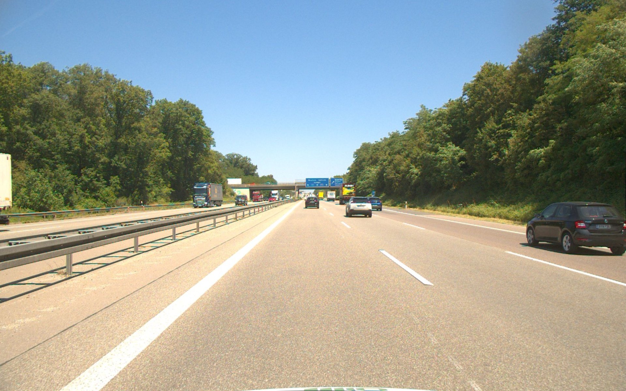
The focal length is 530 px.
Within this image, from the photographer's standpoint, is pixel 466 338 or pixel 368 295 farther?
pixel 368 295

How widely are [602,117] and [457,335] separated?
28876 millimetres

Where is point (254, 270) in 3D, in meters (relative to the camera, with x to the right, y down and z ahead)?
(-1.30, 1.53, 10.77)

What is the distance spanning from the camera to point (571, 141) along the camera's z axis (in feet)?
123

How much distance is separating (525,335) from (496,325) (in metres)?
0.46

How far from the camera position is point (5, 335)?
577 centimetres

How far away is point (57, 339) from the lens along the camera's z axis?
18.0ft

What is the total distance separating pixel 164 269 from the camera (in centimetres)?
1085

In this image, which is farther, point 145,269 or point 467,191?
point 467,191

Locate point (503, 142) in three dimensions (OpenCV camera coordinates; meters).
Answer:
(16.90, -4.34, 48.00)

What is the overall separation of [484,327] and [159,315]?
4.01 meters

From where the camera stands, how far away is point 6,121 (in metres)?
72.5

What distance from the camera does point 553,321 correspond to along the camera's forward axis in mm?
6615

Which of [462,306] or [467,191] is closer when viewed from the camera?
[462,306]

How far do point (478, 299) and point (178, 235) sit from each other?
13882 millimetres

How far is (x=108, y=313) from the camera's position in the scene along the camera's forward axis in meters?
6.80

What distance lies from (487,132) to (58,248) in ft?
163

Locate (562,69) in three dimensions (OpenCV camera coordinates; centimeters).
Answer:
(1795, -859, 3874)

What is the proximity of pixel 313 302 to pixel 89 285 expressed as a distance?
395cm

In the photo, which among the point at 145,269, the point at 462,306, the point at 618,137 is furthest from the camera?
the point at 618,137

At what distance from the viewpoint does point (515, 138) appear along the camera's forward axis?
45.1m

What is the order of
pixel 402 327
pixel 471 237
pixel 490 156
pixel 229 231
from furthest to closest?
pixel 490 156
pixel 229 231
pixel 471 237
pixel 402 327

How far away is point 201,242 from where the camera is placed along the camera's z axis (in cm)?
1694
